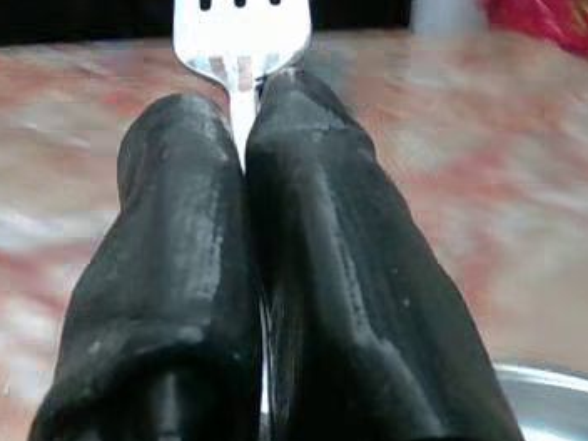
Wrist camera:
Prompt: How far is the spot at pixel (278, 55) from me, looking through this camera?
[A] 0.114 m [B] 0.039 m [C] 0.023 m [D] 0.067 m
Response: [A] 0.114 m

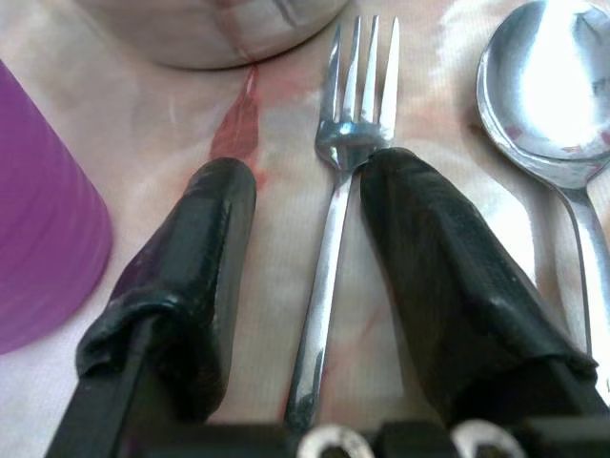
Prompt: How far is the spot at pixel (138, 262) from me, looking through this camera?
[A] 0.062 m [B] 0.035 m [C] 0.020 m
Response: [A] 0.062 m

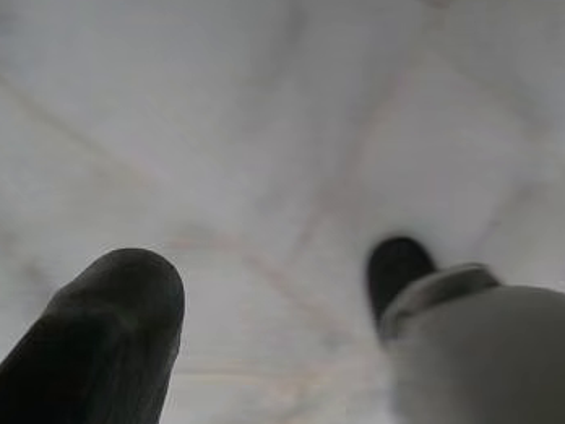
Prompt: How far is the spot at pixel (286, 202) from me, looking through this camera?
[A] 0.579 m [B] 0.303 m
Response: [A] 0.579 m

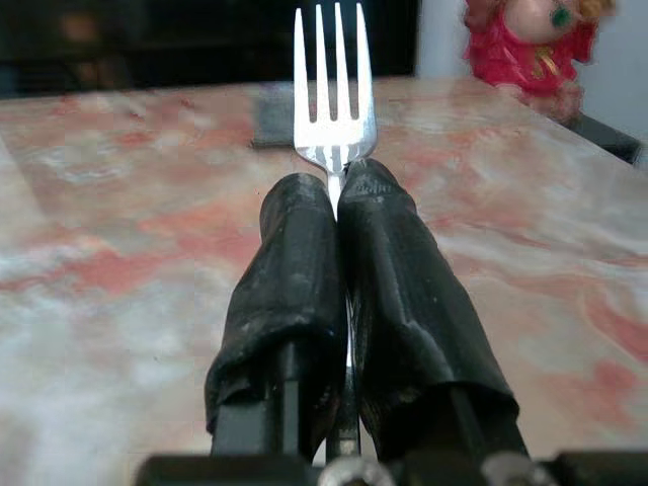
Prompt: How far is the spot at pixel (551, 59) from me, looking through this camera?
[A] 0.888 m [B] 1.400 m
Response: [A] 0.888 m

